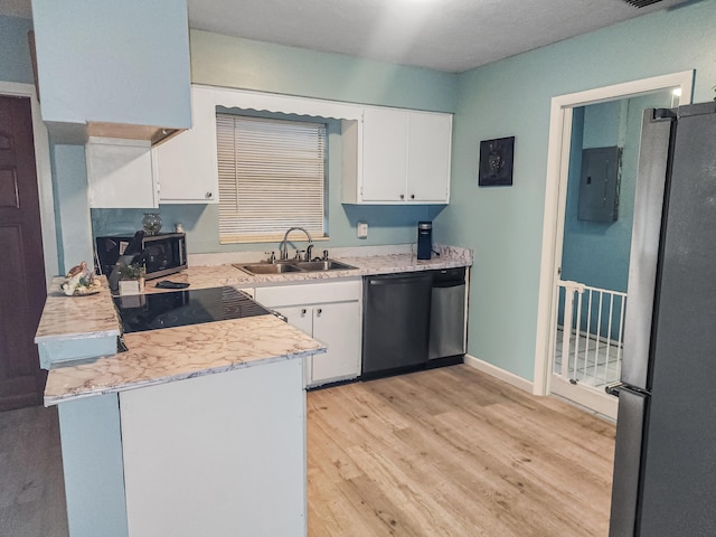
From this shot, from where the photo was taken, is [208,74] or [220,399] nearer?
[220,399]

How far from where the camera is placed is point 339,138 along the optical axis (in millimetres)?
3953

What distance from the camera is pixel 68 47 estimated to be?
1.52 meters

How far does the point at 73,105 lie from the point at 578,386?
3359 mm

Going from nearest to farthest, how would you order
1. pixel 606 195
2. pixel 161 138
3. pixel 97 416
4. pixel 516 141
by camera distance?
pixel 97 416
pixel 161 138
pixel 516 141
pixel 606 195

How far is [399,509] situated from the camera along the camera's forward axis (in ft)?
7.24

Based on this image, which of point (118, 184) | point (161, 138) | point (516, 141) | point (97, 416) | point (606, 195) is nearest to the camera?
point (97, 416)

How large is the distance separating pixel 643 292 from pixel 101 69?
1.78m

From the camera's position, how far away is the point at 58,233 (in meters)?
3.12

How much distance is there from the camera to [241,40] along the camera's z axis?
10.5 feet

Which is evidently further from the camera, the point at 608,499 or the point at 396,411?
the point at 396,411

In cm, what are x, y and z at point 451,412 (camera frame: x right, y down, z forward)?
(63, 98, 320)

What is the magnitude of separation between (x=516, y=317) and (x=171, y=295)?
2.48 metres

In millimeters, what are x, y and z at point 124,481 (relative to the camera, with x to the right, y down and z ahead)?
(-743, 679, 1502)

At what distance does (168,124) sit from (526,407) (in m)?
2.86

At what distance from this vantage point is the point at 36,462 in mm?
2574

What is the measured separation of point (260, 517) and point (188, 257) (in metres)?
2.19

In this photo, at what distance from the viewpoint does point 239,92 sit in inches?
129

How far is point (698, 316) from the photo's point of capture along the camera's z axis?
111 centimetres

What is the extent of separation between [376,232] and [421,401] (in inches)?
61.8

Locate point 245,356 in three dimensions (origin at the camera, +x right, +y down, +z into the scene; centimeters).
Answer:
(-38, 30, 161)

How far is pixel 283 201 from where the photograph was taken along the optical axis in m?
3.87

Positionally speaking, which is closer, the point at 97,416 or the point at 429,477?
the point at 97,416
